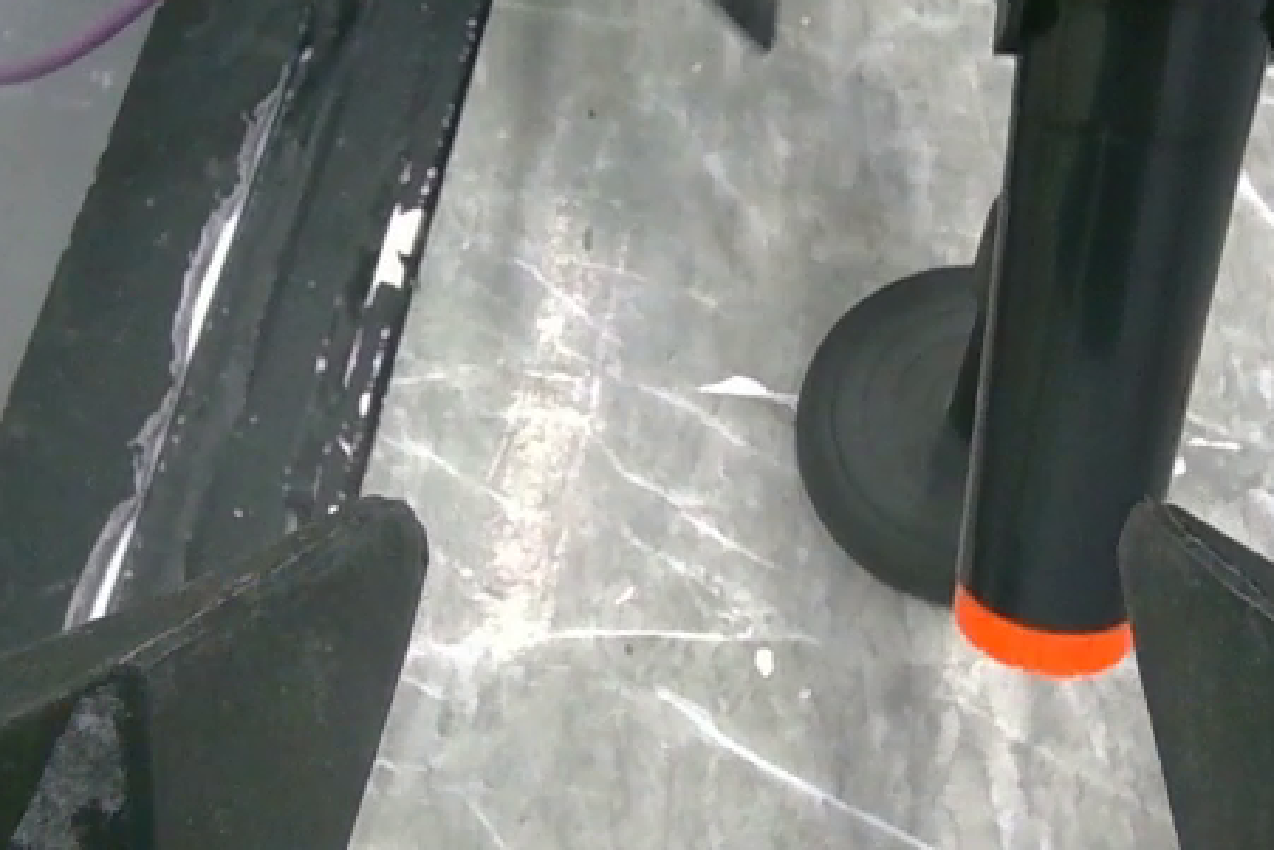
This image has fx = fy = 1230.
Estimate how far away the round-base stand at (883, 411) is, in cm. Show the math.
Real span: about 9.5 cm
Edges: (872, 575), (893, 284)
Span in pixels = sqrt((893 - 872)^2 + (575 - 284)^2) = 292 px
Distance from the camera = focal length * real span / span in pixels = 1230 * 9.5 / 292 = 40.0 cm
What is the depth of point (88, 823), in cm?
8.6
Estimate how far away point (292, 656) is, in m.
0.12
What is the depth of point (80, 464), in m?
0.38
